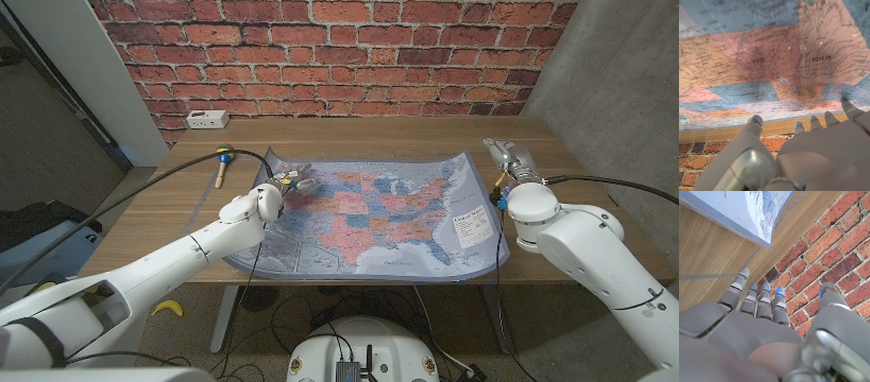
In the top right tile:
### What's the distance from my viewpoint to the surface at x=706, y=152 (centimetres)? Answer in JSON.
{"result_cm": 71.4}

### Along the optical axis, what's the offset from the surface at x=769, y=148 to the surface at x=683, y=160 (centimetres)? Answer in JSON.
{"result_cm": 19.4}

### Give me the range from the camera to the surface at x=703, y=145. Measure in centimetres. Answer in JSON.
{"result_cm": 73.8}

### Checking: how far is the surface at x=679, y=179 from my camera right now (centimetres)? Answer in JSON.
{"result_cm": 72.3}

